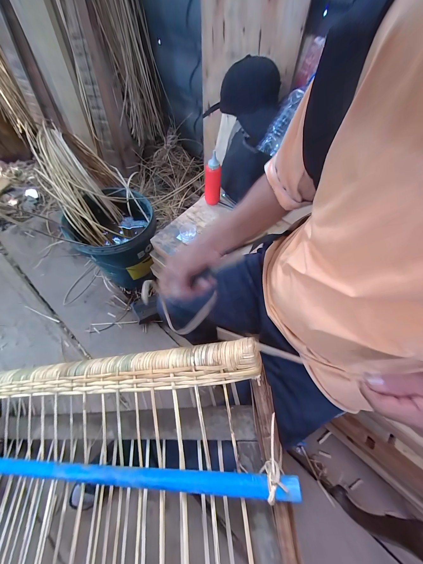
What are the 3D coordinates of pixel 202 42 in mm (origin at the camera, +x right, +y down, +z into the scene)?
(-44, -1130, 892)

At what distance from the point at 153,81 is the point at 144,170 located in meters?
0.438

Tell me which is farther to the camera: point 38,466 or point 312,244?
point 38,466

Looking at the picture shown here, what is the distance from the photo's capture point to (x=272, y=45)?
2.053 ft

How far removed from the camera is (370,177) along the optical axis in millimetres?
178

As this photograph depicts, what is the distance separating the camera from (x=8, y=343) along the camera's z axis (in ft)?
2.444

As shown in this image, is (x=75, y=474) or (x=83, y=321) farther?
(x=83, y=321)

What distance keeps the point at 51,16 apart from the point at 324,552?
204.8cm

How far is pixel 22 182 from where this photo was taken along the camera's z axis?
1.471 metres

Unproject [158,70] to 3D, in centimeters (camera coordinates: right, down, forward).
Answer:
(-26.8, -107.2, 95.8)

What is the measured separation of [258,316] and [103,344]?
2.127 feet

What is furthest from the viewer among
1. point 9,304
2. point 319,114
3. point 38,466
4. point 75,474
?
point 9,304

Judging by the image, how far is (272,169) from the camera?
0.325m

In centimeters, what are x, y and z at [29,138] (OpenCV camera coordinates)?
(-123.5, -97.7, 128.7)

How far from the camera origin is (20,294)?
2.809ft

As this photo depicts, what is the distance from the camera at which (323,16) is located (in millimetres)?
586

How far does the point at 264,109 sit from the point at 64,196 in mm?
729

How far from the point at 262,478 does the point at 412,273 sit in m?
0.329

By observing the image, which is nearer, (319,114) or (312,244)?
(319,114)

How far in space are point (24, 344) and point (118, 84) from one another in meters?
1.302

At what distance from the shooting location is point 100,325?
31.39 inches

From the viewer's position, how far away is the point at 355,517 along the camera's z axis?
489 millimetres

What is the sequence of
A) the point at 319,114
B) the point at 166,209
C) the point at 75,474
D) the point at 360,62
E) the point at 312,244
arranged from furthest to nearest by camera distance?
the point at 166,209
the point at 75,474
the point at 312,244
the point at 319,114
the point at 360,62
